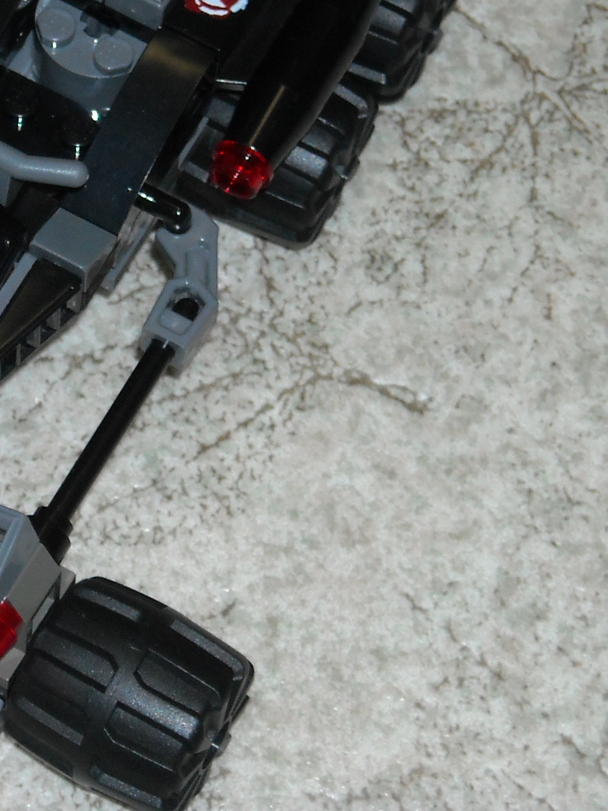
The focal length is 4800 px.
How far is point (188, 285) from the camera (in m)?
0.588
